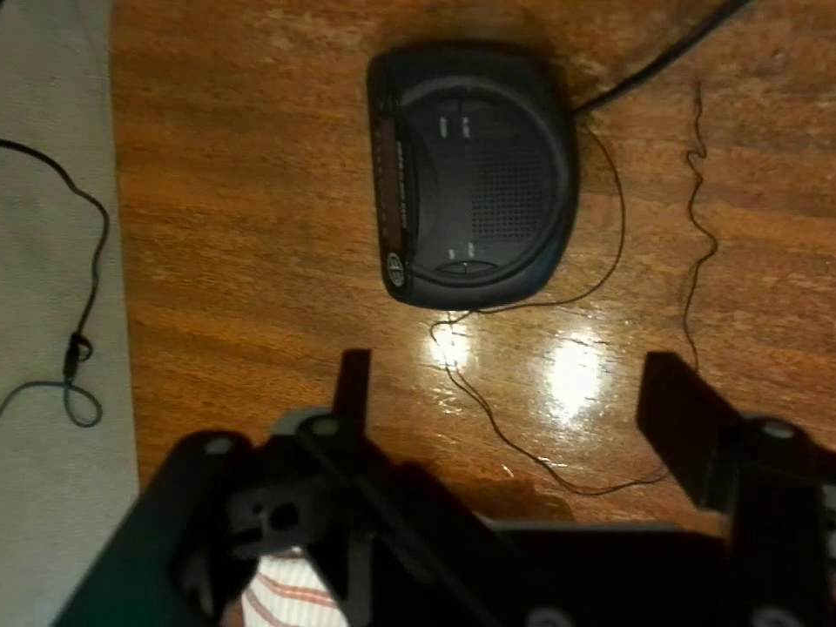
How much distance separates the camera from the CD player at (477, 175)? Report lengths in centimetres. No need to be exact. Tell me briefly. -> 31 cm or so.
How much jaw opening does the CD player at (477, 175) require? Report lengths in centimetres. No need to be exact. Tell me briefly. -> My estimate is 10 cm.
